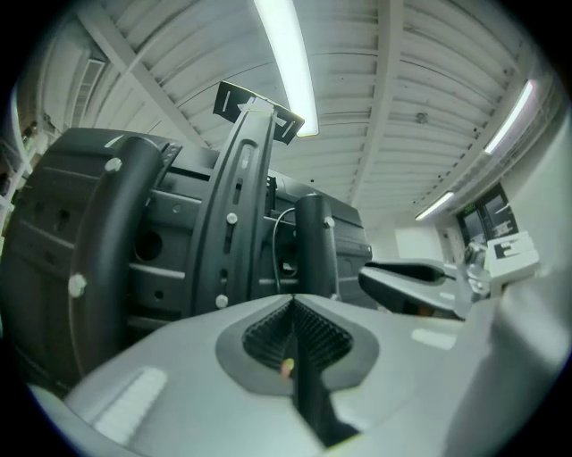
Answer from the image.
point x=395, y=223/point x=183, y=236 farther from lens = Point x=395, y=223.
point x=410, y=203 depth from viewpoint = 238.9 centimetres.
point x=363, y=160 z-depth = 144.6 centimetres.
